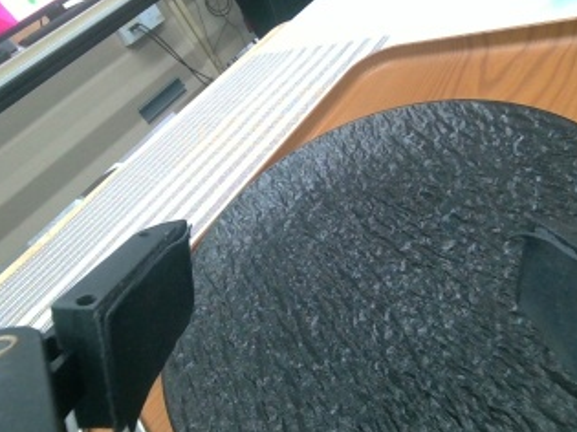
**Question:** distance camera the spot at [217, 130]
Roughly is fine.
**Answer:** 414 mm

**Question:** Estimate the camera's range to the spot at [250, 64]. Roughly is fine.
**Answer:** 520 mm

**Question:** So how far away from us is the spot at [43, 103] in this picture? Roughly is fine.
**Answer:** 1288 mm

**Question:** How far is the spot at [59, 162] from where the picture was taken? Roughly is fine.
**Answer:** 1359 mm

